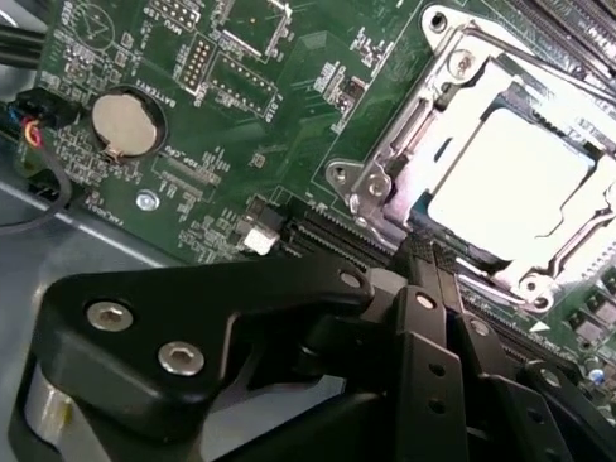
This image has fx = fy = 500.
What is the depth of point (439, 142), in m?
0.16
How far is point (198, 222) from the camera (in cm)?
18.3
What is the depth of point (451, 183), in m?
0.17
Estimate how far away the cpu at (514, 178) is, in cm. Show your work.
True size ~ 4.3 cm
Edge pixels: (472, 242), (546, 131)
Apparent size = sqrt((546 - 472)**2 + (242 - 131)**2) = 133 px
Distance = focal length * true size / apparent size = 500 * 4.3 / 133 = 16.2 cm
